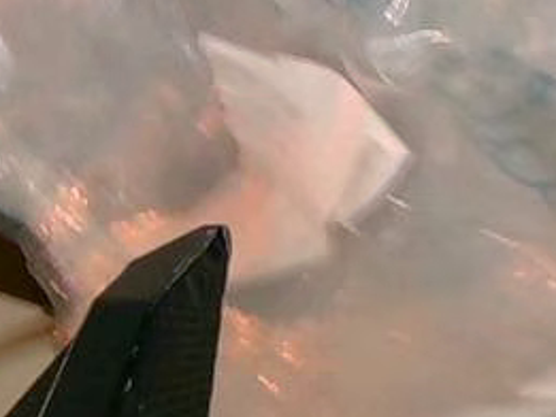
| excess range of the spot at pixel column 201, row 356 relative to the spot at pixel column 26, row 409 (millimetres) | 24 |
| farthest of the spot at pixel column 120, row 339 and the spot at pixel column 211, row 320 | spot at pixel column 211, row 320 |
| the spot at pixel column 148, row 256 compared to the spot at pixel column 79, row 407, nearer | spot at pixel column 79, row 407 |
